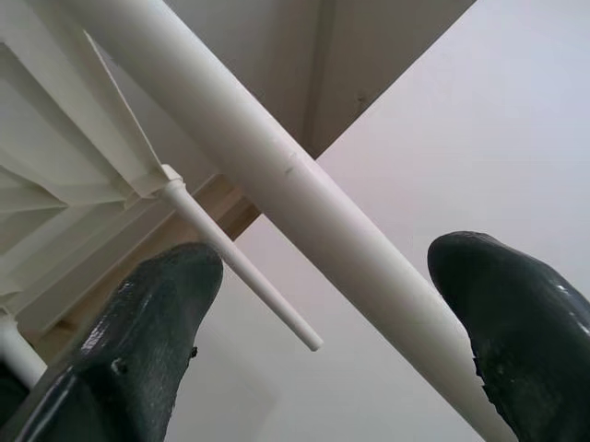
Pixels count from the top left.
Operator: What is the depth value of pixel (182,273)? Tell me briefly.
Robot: Along the camera's viewing axis, pixel (182,273) is 0.078 m out.
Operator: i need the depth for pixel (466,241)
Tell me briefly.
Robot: The range from the camera to pixel (466,241) is 0.088 m.
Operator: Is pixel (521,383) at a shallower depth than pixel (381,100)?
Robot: Yes.
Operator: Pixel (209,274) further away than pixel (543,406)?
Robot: Yes.
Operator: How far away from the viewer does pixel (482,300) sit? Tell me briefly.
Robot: From the viewpoint of this photo, pixel (482,300) is 0.080 m away.
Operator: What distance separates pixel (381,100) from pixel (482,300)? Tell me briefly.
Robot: Between pixel (381,100) and pixel (482,300), the distance is 0.748 m.
